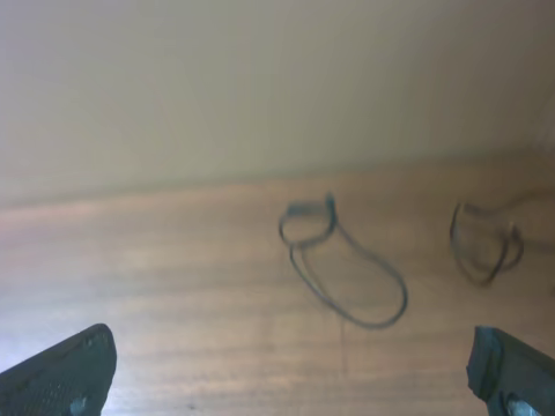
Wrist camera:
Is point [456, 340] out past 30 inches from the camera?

No.

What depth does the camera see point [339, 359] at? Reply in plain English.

I'd estimate 19.0 inches.

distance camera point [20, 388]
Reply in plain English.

It's 2.6 inches away.

